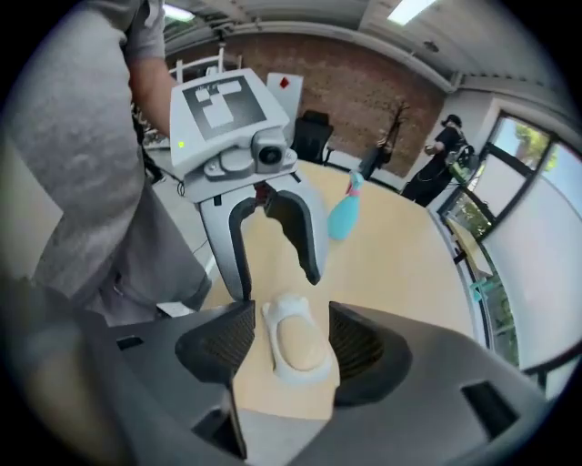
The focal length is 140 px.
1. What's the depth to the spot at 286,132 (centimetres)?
204 cm from the camera.
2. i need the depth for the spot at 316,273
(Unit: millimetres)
Looks like 132 mm.
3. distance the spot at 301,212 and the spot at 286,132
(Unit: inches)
My estimate is 102 in.
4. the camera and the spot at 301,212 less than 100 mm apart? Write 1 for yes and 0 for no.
0
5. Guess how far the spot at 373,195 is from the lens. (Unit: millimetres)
It's roughly 695 mm from the lens.
